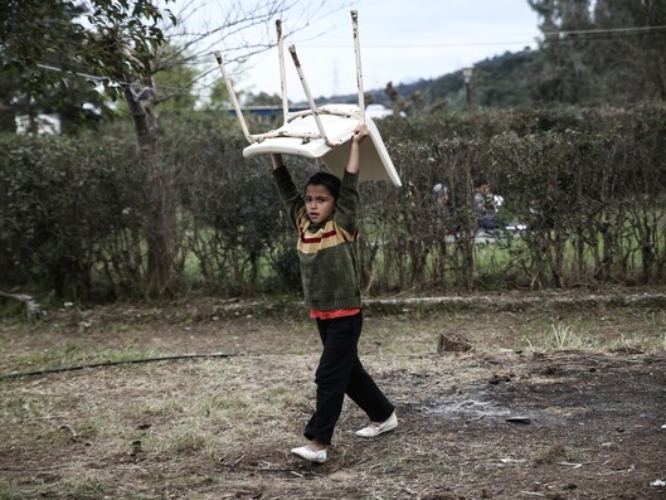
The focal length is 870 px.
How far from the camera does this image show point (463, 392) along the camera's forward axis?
6.21 m

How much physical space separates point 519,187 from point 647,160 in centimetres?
165

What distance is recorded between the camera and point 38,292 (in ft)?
38.8

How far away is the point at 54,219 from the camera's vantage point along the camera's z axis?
1101 cm

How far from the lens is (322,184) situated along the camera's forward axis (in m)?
4.79

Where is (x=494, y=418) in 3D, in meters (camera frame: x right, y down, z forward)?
(1.03, 1.08, 5.56)

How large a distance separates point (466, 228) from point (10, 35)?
6147 mm

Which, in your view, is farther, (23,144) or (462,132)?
(462,132)

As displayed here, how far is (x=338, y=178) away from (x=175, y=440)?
1.92 meters

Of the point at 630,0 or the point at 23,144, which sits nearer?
the point at 23,144

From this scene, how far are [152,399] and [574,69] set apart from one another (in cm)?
3526

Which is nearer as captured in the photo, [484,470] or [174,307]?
[484,470]

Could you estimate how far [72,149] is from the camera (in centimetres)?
1139

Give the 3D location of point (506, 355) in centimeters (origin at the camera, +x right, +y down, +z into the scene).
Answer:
(145, 88, 725)

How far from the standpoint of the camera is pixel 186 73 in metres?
20.2

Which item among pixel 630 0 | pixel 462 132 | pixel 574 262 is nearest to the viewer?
pixel 574 262

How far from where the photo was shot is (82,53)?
602 cm

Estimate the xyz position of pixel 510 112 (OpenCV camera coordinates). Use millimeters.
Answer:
(3693, -2855, 18058)

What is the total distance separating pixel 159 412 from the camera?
614cm

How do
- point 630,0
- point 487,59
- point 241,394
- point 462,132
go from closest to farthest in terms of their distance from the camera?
1. point 241,394
2. point 462,132
3. point 630,0
4. point 487,59

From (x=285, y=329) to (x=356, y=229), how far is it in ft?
17.2

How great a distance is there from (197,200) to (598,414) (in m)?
6.60

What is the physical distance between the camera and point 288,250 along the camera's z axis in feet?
35.0
